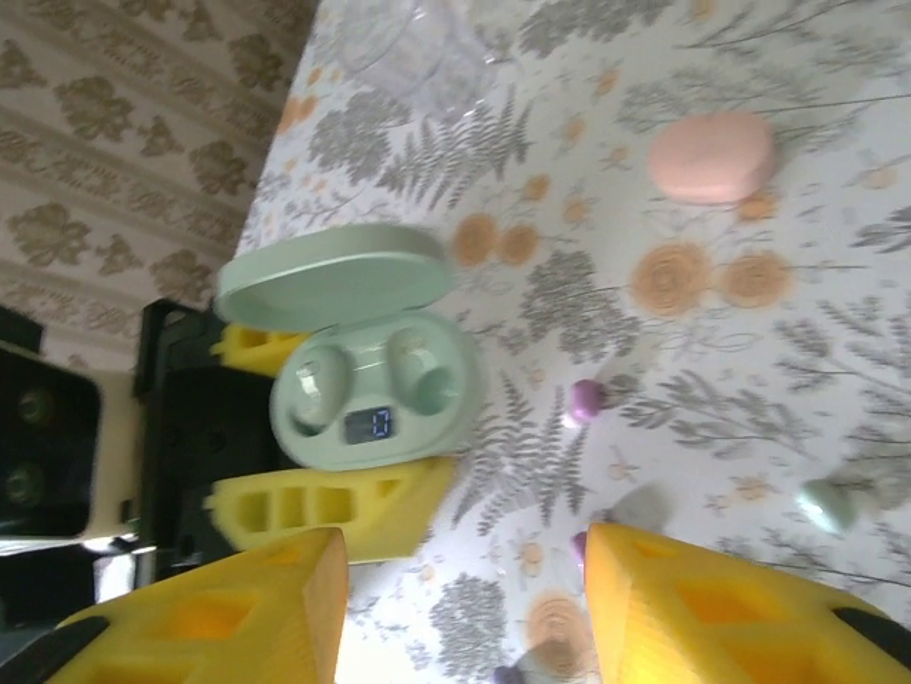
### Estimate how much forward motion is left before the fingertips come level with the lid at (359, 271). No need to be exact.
6 cm.

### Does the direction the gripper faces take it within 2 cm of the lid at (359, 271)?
No.

